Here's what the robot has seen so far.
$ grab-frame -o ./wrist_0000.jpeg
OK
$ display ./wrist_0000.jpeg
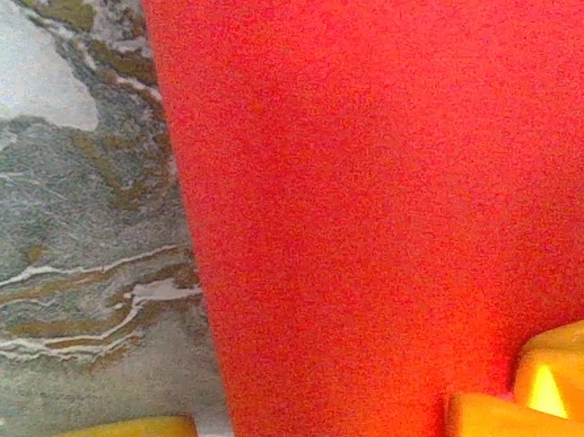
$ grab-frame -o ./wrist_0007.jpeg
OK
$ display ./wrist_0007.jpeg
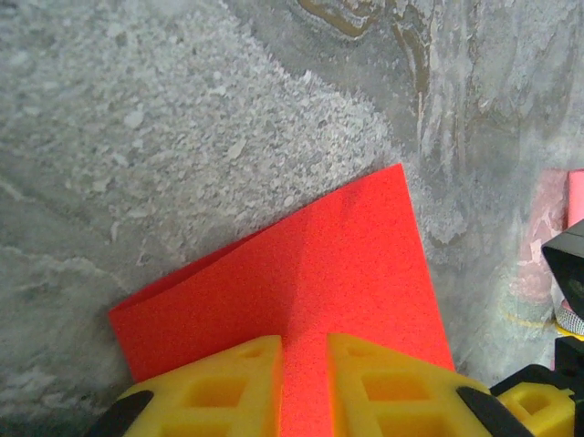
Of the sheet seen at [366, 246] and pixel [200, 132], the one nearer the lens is pixel [200, 132].
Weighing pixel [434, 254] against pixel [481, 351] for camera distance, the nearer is pixel [434, 254].
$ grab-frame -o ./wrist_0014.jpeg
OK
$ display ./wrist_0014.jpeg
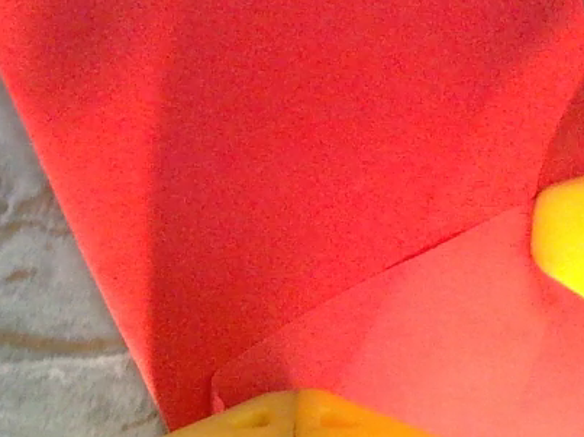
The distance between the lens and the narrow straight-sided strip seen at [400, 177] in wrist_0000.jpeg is 8.0cm.
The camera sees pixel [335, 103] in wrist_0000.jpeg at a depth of 7.3cm.
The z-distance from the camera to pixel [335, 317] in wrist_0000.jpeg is 8.2cm.
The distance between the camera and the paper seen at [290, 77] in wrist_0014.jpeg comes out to 8.4cm.
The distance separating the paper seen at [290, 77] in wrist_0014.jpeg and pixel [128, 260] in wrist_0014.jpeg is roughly 3.5cm.
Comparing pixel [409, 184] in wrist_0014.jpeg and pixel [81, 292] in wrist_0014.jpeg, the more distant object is pixel [409, 184] in wrist_0014.jpeg.
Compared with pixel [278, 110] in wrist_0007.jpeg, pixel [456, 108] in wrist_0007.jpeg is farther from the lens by 6.6cm.
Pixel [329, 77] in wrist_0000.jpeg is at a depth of 7.2cm.
